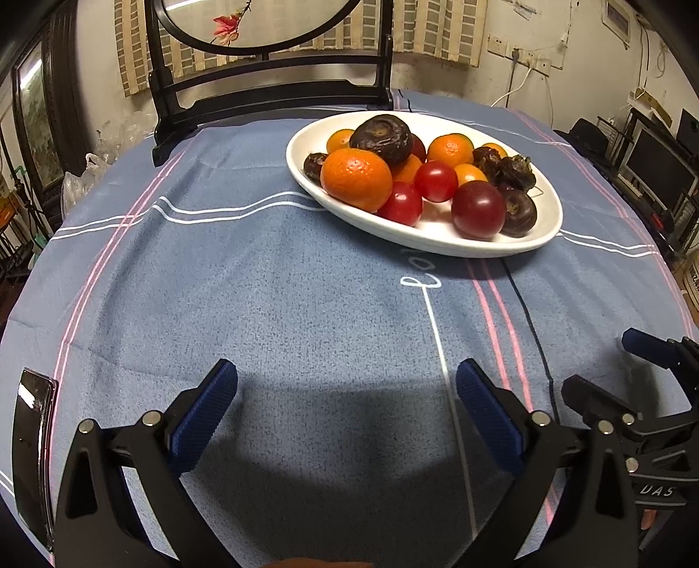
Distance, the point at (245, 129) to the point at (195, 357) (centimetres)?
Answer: 33.7 centimetres
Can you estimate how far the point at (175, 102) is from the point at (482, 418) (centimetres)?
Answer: 51.9 centimetres
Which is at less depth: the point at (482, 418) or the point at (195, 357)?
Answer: the point at (482, 418)
